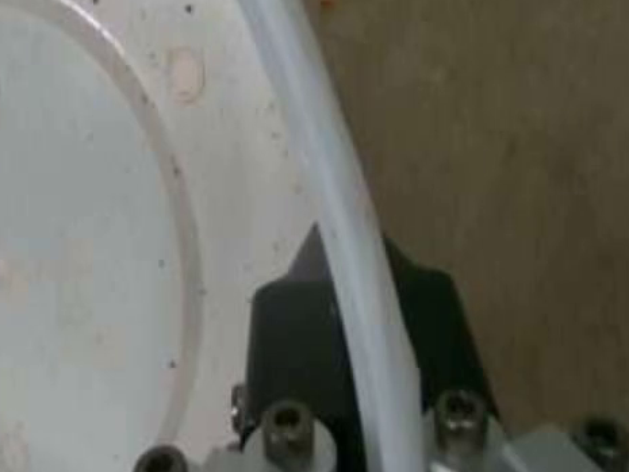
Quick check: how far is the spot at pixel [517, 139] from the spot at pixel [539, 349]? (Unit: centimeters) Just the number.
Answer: 18.2
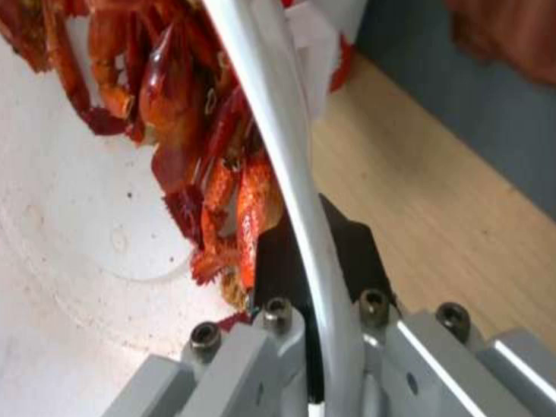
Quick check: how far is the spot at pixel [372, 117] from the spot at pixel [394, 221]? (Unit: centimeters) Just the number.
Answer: 12.3
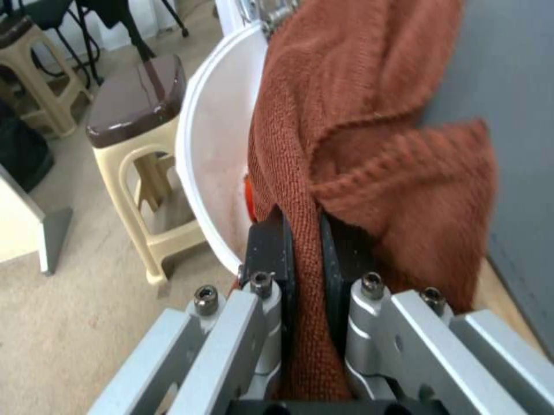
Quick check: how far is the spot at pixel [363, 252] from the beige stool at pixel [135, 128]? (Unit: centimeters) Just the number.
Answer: 80.3
